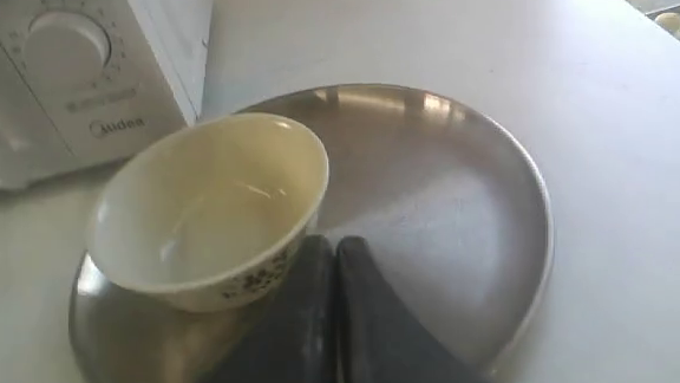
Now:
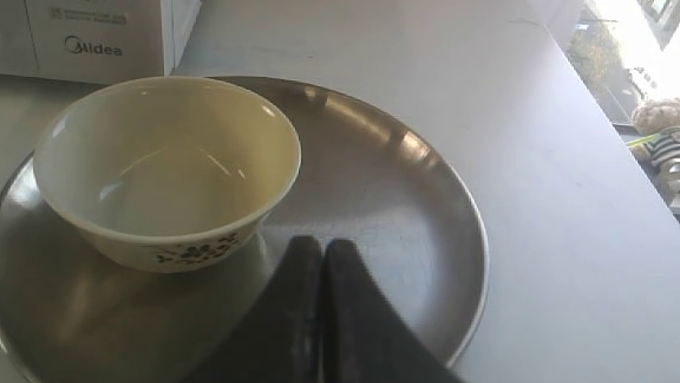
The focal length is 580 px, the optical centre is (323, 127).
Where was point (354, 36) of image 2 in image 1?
[357, 24]
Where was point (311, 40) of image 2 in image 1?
[317, 44]
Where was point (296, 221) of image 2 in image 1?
[350, 218]
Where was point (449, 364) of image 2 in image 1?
[533, 308]
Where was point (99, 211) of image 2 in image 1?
[164, 270]
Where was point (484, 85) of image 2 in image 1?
[498, 23]
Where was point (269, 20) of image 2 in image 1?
[274, 40]
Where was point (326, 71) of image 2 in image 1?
[339, 67]
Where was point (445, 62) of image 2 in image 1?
[452, 15]
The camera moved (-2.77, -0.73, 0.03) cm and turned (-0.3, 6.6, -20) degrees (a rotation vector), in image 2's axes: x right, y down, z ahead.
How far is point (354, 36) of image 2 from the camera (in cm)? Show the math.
In image 1: (357, 24)
Lens distortion: small
With the camera's turn undone = (357, 24) rotated by (0.3, -6.6, 20) degrees = (325, 28)
Parallax in x = 325 − 354 = -29 px
Pixels from centre = 325 − 323 = 2 px
Depth = (focal length × move right − pixels from centre × move ahead) / parallax = (580 × (-2.77) − 2 × 0.03) / (-29) = (-1606.6 − 0.06) / (-29) = -1606.66 / (-29) = 55.4 cm
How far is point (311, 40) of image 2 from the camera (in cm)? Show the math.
In image 1: (317, 44)
Lens distortion: small
With the camera's turn undone = (317, 44) rotated by (0.3, -6.6, 20) degrees = (281, 32)
Parallax in x = 281 − 311 = -30 px
Pixels from centre = 281 − 323 = -42 px
Depth = (focal length × move right − pixels from centre × move ahead) / parallax = (580 × (-2.77) − (-42) × 0.03) / (-30) = (-1606.6 − (-1.26)) / (-30) = -1605.34 / (-30) = 53.5 cm
